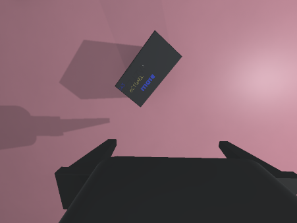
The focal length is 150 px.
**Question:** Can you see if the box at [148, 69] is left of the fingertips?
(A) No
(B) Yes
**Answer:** (B)

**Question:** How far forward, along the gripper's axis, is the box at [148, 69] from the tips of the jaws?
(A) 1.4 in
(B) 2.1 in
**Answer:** (A)

